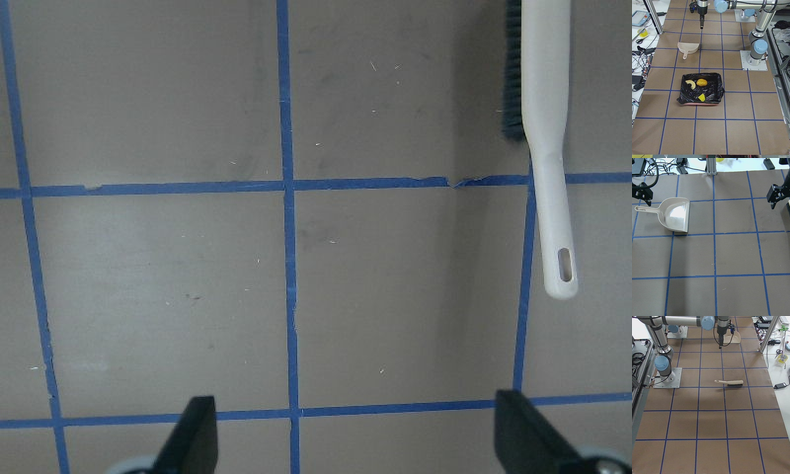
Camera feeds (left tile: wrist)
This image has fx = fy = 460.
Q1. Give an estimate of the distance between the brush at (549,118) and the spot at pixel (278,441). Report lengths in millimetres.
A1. 406 mm

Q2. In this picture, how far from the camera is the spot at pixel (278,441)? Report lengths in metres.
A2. 0.487 m

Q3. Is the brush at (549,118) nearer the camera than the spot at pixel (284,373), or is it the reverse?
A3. The brush at (549,118)

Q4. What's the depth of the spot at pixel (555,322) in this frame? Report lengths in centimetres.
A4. 47.3 cm

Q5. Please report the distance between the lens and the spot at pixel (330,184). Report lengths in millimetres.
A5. 435 mm

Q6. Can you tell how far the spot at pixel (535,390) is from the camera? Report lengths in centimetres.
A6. 48.8 cm

